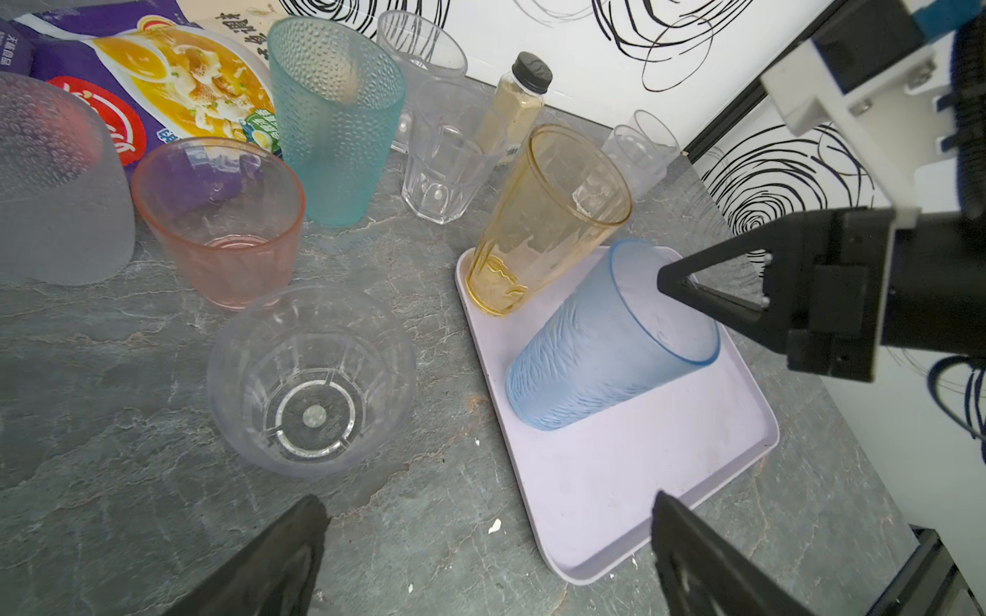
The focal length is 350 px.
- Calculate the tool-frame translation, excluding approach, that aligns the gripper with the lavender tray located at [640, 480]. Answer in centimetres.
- It's 13.9cm to the right and 18.0cm down.
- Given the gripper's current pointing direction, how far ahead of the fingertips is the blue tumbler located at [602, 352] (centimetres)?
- 10.0cm ahead.
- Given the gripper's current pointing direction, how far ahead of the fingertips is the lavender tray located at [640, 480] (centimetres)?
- 15.3cm ahead.
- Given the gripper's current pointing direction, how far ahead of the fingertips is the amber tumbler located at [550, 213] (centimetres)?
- 15.3cm ahead.
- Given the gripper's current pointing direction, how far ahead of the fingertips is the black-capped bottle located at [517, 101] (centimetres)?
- 36.0cm ahead.
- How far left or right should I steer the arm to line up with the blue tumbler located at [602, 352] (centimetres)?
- 6.4cm to the right, approximately.
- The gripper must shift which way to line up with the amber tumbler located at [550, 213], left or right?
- Going by the photo, right.
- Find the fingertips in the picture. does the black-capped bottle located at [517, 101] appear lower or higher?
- In the picture, the black-capped bottle located at [517, 101] appears higher than the fingertips.
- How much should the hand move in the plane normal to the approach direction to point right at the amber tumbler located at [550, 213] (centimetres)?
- You'd move 3.9cm to the right and 4.4cm up.
